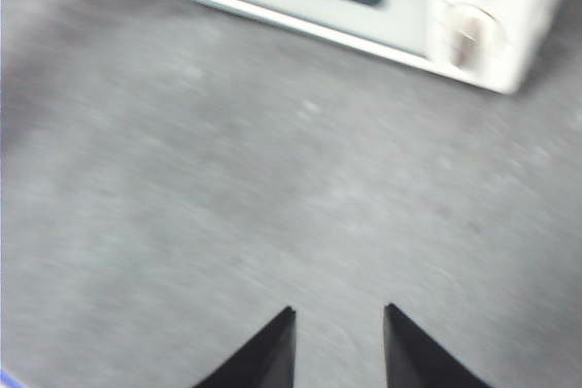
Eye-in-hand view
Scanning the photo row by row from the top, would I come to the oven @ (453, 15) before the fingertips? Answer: Yes.
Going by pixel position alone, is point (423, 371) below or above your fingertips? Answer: Point (423, 371) appears below the fingertips in the shot.
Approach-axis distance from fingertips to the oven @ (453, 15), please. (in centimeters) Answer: About 22.1 centimeters.
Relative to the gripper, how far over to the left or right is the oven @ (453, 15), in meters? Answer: It's 0.074 meters to the right.
